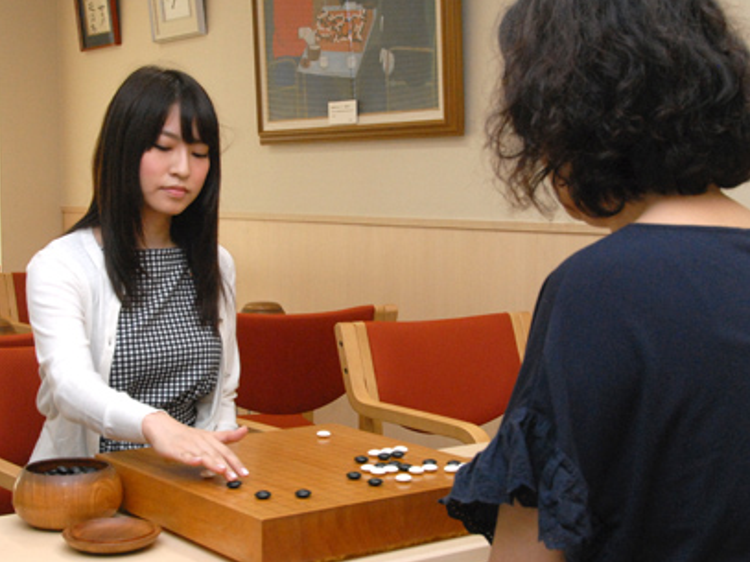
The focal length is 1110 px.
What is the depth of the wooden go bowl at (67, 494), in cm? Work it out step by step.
Opposite edges: (12, 494), (122, 494)
True span ≈ 13.7 cm
Apparent span = 122 − 12 = 110 px
Depth = focal length × true span ÷ apparent span = 1110 × 13.7 ÷ 110 = 138.2 cm
